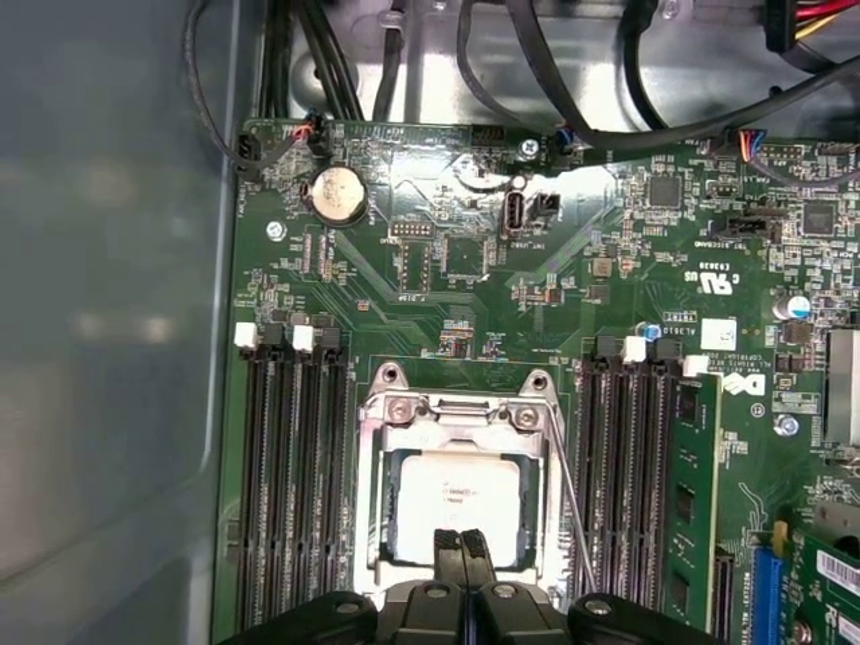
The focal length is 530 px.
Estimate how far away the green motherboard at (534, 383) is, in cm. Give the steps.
Real span ≈ 22.4 cm
Opposite edges: (227, 382), (826, 385)
Span in the image = sqrt((826 - 227)^2 + (385 - 382)^2) = 599 px
Depth = focal length * real span / span in the image = 530 * 22.4 / 599 = 19.8 cm
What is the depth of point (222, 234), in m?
0.198
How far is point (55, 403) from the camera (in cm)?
11.6
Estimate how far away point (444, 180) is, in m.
0.202
